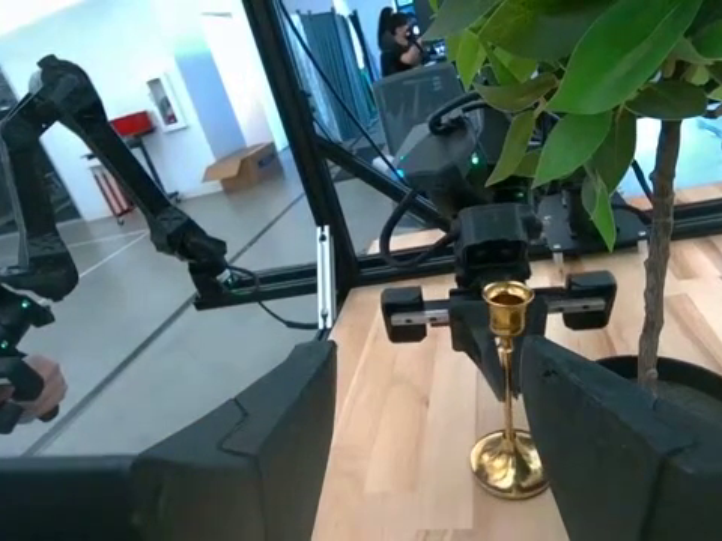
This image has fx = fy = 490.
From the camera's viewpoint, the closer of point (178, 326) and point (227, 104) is point (178, 326).
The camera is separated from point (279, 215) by 4.43 m.
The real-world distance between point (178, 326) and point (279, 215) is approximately 1.78 m.
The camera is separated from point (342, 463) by 0.44 m.
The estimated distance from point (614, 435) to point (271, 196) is 5.19 m.
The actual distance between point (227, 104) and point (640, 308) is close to 5.59 m.
